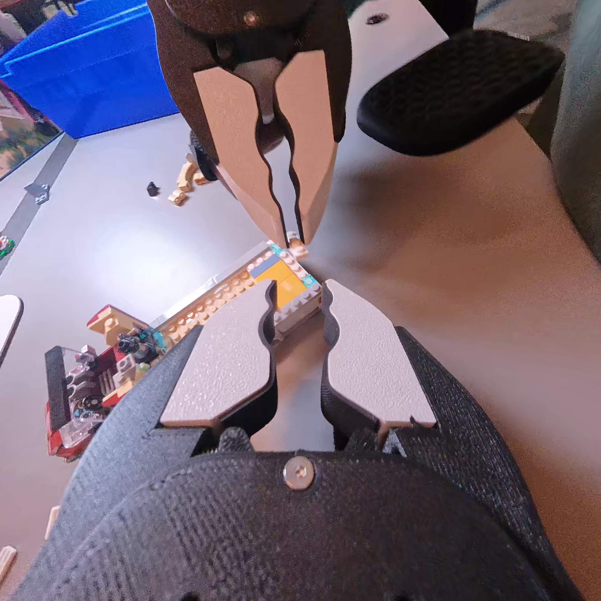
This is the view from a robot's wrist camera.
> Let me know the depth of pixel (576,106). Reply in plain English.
Pixel (576,106) lies at roughly 0.17 metres from the camera.
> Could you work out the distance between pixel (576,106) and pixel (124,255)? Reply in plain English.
Pixel (576,106) and pixel (124,255) are 0.39 metres apart.
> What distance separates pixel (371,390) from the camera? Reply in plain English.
The camera is separated from pixel (371,390) by 0.07 metres.
